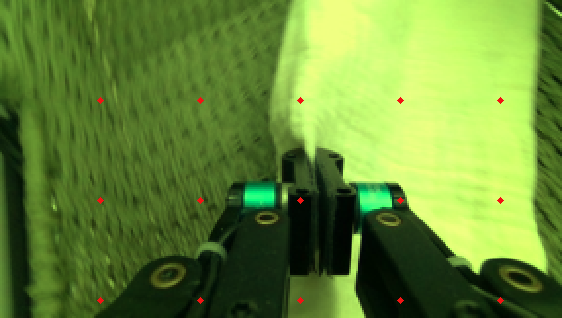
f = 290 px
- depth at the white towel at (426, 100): 149 millimetres
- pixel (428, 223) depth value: 136 millimetres
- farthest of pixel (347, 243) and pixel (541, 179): pixel (541, 179)
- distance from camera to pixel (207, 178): 156 millimetres
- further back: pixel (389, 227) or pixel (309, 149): pixel (309, 149)
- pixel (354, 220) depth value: 82 millimetres
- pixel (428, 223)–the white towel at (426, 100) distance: 63 millimetres
